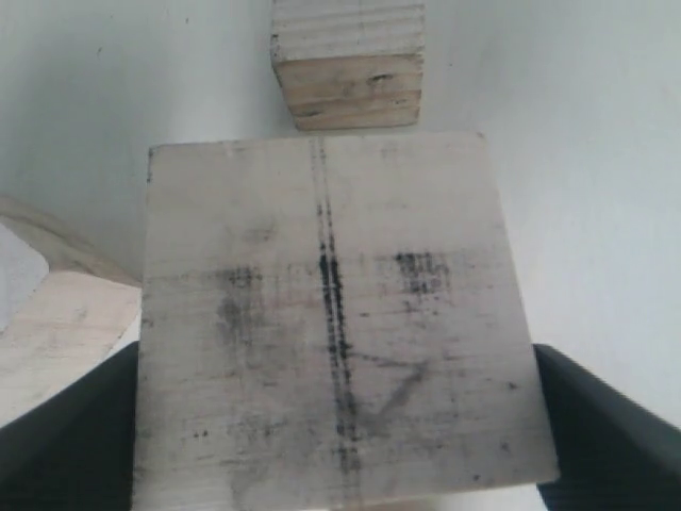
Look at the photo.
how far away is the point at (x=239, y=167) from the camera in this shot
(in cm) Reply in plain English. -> The depth of the point at (x=239, y=167) is 11.3 cm.
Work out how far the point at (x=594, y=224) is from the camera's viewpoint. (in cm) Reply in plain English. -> Seen from the camera, the point at (x=594, y=224) lies at a depth of 18.7 cm.
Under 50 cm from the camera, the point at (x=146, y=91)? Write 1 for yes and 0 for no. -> 1
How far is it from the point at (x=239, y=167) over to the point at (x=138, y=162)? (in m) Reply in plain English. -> The point at (x=138, y=162) lies at a distance from the point at (x=239, y=167) of about 0.122 m.
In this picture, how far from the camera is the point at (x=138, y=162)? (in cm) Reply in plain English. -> The depth of the point at (x=138, y=162) is 21.7 cm.
